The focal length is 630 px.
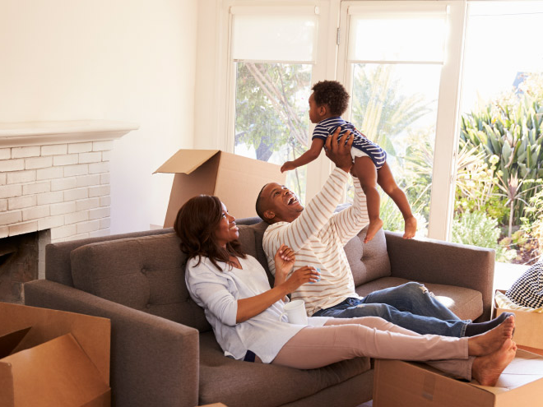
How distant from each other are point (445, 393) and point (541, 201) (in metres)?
3.81

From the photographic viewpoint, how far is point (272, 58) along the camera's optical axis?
4918mm

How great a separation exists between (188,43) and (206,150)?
1.82m

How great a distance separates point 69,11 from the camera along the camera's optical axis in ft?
12.3

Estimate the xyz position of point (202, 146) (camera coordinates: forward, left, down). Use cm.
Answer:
(521, 57, -47)

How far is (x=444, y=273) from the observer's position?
3.47 m

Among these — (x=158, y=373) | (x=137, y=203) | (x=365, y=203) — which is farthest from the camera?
(x=137, y=203)

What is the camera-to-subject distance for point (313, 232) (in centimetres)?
254

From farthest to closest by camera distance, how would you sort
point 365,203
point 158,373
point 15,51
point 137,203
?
point 137,203
point 15,51
point 365,203
point 158,373

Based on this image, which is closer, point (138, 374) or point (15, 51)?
point (138, 374)

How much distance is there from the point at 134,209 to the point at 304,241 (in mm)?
2211

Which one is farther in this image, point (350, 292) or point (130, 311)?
point (350, 292)

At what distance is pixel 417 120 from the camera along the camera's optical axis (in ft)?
15.1

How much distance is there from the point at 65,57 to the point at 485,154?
3693 mm

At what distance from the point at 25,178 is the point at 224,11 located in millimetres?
2362

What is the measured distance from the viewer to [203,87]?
5.16 meters

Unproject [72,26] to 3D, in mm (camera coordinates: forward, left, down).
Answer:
(3786, 1192, -1061)

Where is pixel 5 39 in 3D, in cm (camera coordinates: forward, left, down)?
(334, 141, -87)

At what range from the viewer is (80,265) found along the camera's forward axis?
2.28 meters

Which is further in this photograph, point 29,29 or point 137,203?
point 137,203

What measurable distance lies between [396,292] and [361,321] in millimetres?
339

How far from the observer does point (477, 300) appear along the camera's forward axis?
327 centimetres

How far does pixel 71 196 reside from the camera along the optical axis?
370 centimetres
